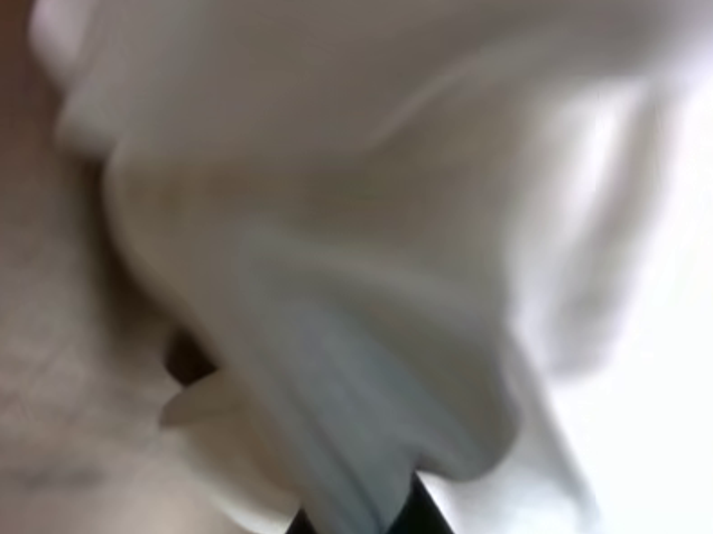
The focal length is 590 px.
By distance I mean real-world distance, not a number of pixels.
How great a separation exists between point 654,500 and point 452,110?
12.1 cm

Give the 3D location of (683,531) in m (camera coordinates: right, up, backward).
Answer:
(0.095, -0.077, -0.164)

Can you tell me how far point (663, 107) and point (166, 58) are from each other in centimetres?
10.5

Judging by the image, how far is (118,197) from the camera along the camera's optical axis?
0.111 m

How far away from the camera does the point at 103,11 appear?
10.4 centimetres

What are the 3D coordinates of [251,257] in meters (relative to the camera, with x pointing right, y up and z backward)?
(-0.020, 0.002, -0.116)

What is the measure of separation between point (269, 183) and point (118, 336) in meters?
0.044

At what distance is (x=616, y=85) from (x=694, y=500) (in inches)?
4.67

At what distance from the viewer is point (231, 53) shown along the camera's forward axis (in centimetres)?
10.9

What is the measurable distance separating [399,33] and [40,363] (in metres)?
0.095

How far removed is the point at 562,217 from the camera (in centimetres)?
13.1

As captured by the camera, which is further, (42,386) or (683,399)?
(683,399)

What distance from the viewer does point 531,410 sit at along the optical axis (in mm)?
141

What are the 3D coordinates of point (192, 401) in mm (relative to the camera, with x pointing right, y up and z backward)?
(-34, -28, -122)

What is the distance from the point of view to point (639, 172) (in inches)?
5.20

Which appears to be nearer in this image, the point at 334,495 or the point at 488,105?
the point at 334,495

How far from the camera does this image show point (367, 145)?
0.120 meters

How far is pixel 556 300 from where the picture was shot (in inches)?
5.33

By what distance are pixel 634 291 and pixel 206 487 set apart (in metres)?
0.110

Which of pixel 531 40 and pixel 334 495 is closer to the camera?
pixel 334 495

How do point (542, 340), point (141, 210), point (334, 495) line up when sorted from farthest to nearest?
point (542, 340)
point (141, 210)
point (334, 495)

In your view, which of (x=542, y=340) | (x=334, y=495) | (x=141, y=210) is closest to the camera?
(x=334, y=495)

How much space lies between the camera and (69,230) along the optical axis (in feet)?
0.367
